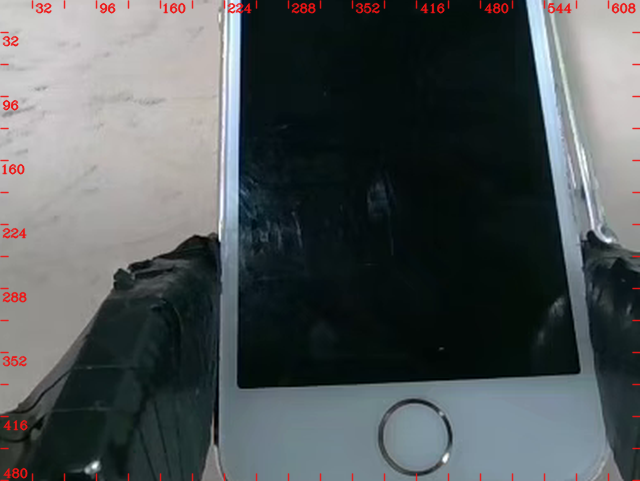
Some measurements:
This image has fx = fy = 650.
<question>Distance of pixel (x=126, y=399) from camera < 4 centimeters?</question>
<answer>no</answer>
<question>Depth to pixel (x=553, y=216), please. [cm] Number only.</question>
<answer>10.2</answer>
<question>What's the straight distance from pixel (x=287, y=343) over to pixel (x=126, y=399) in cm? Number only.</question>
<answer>3.8</answer>
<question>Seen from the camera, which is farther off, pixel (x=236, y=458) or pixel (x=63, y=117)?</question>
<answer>pixel (x=63, y=117)</answer>
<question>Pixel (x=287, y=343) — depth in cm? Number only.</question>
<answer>9.8</answer>
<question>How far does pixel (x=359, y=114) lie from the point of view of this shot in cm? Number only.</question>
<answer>10.8</answer>
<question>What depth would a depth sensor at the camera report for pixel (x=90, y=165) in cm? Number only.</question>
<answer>11.7</answer>
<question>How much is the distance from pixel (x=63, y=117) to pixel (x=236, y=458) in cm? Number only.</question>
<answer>6.9</answer>
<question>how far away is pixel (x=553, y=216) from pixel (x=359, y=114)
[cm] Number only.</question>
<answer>3.5</answer>
